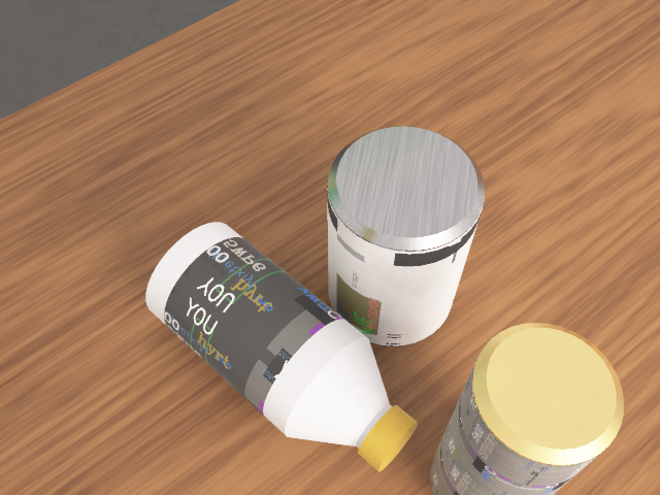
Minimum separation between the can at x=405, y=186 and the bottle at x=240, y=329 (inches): 0.4
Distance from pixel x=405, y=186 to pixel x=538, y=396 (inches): 4.7
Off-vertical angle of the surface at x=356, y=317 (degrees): 0
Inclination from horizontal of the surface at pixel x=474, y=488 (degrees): 90
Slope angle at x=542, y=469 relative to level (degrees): 90
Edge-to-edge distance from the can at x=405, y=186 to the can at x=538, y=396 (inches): 2.2
